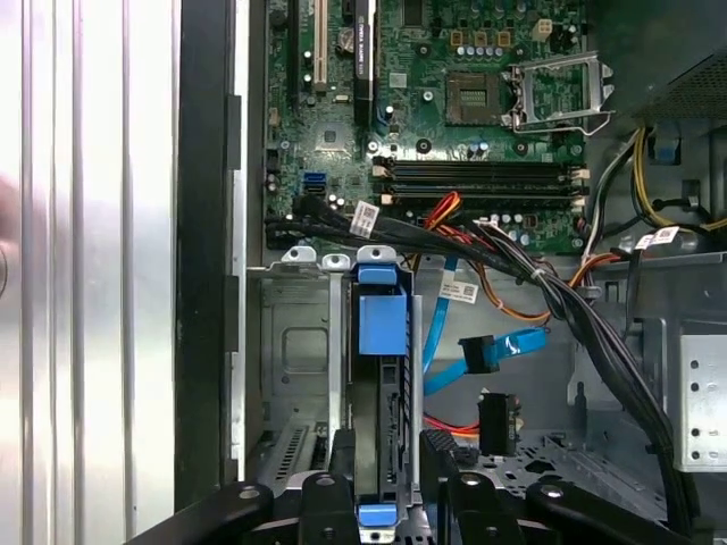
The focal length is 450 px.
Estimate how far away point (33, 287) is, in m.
0.356
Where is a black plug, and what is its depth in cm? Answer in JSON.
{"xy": [494, 424], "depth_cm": 18.2}
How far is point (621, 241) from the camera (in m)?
0.353
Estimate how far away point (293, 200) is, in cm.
31.0
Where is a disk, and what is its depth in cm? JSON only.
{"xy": [383, 392], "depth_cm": 20.4}
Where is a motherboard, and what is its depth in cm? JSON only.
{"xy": [477, 114], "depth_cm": 34.4}
